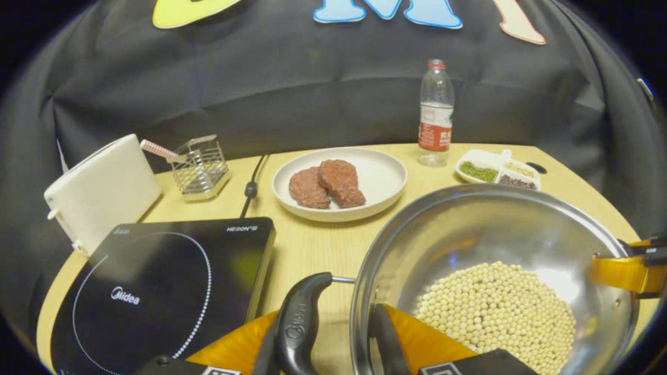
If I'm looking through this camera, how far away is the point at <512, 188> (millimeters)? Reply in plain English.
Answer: It's roughly 198mm from the lens.
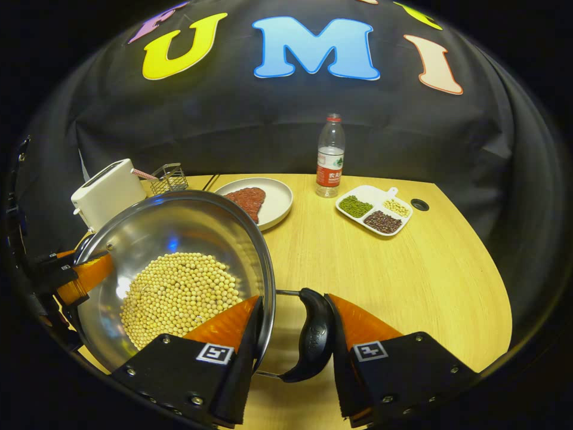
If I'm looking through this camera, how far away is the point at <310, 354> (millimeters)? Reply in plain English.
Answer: It's roughly 80mm from the lens.
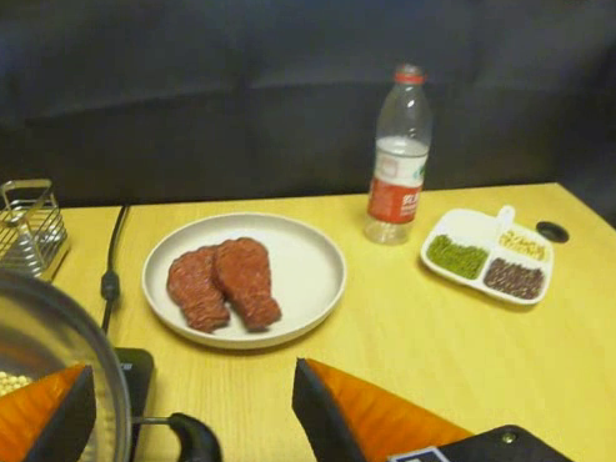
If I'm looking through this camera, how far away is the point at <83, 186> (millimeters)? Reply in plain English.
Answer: It's roughly 508mm from the lens.
